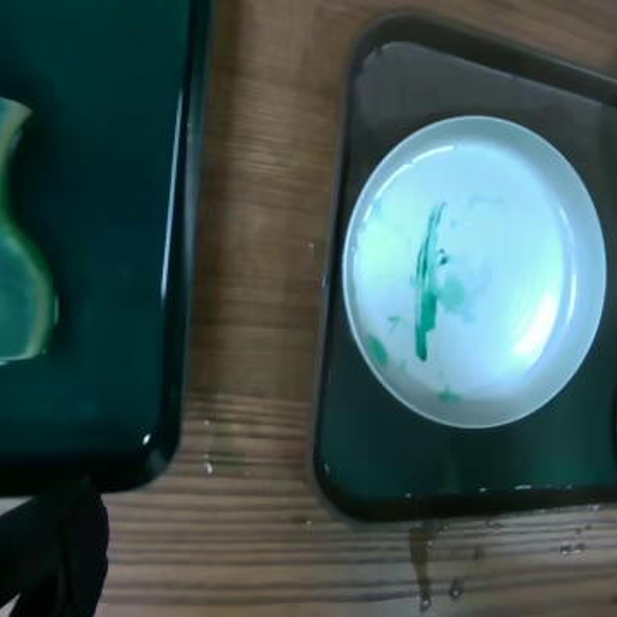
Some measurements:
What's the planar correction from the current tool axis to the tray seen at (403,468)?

Right 0.5 inches / down 6.4 inches

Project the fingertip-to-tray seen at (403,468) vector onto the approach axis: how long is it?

About 7.5 inches

